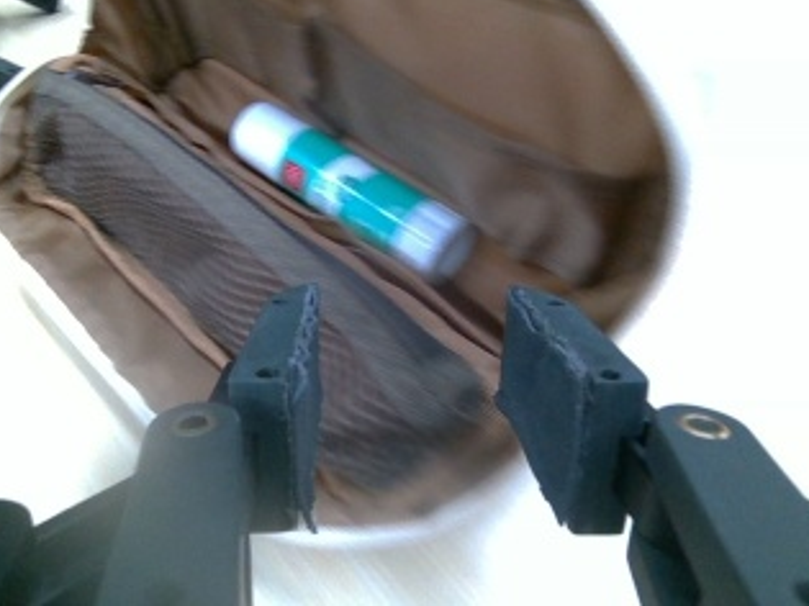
Input: If this photo were rotated 90 degrees counterclockwise, would the pencil case at (116,286) end up nearer the bottom or top?
[a] bottom [b] top
Output: a
Input: The pencil case at (116,286) would linger in the frame longest under a pan in which direction, right or left?
[a] right [b] left
Output: b
